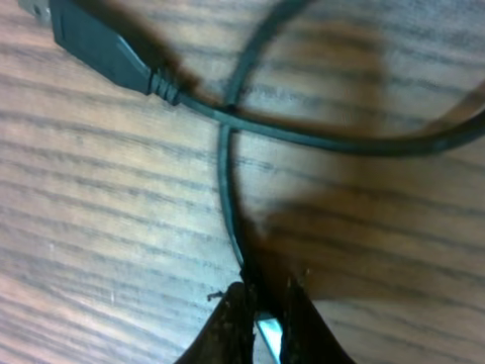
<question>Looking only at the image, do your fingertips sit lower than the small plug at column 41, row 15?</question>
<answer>yes</answer>
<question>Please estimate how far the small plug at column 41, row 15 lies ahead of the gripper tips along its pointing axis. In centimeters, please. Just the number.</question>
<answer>3</answer>
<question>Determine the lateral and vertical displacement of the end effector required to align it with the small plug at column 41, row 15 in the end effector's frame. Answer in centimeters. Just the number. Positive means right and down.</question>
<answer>[-6, -8]</answer>
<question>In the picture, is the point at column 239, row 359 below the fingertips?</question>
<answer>yes</answer>
